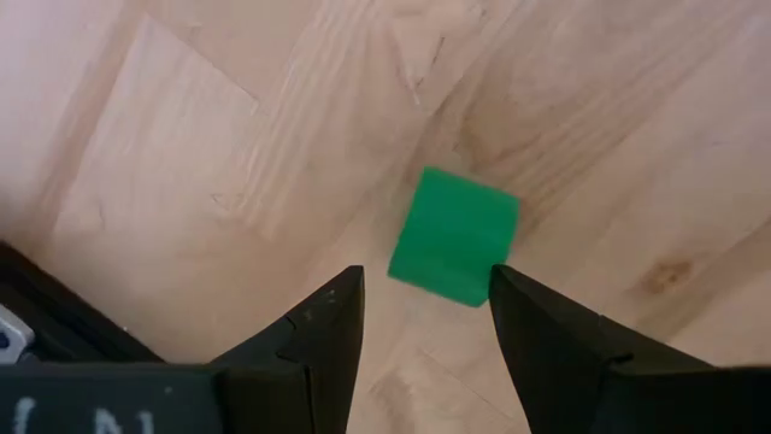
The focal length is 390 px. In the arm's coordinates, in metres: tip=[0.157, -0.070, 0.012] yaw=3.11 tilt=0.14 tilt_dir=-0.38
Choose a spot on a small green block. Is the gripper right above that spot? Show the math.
Small green block: at (454, 235)
Spot straight below the gripper: (425, 281)
Error right in the image ~ 0.008 m
Error up in the image ~ 0.014 m
Image right, in the arm's axes = (cos(yaw), sin(yaw)) = (cos(3.11), sin(3.11)) = (-1.000, 0.032)
Image up, in the arm's axes = (-sin(yaw), cos(yaw)) = (-0.032, -1.000)
Move = error right * image right + error up * image up = 0.008 * (-1.000, 0.032) + 0.014 * (-0.032, -1.000) = (-0.008, -0.014) m
Target = tip + move = (0.157, -0.070) + (-0.008, -0.014) = (0.149, -0.084) m
Length of the move = sqrt((-0.008)**2 + (-0.014)**2) = 0.016 m
Lined up (within 0.02 m)? 0.016 < 0.02, so yes
